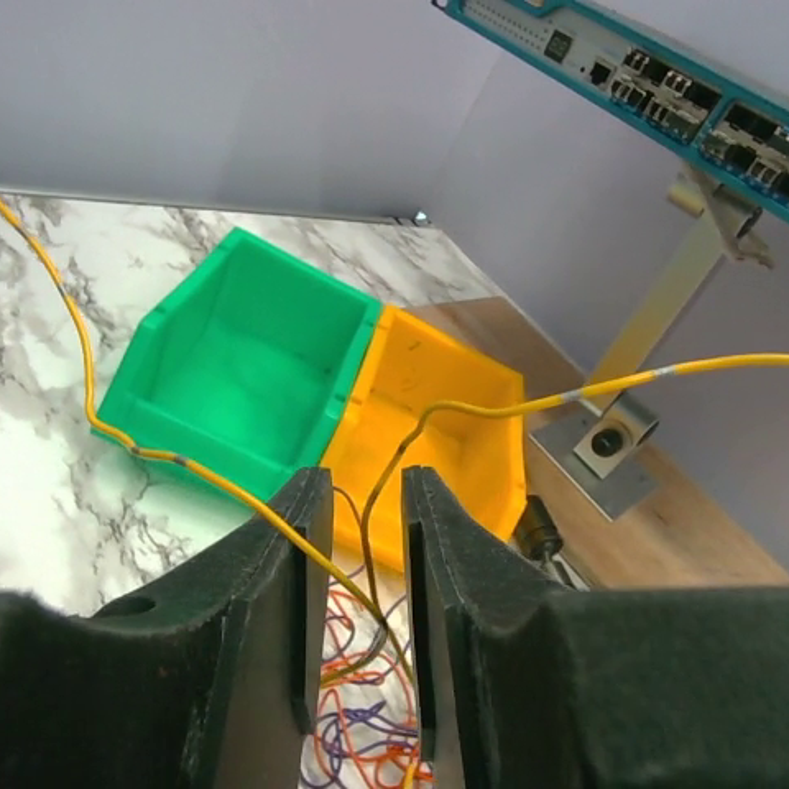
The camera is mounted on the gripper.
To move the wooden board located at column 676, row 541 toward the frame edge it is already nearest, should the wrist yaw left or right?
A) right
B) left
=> B
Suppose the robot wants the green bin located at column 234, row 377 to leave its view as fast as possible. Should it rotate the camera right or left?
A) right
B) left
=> A
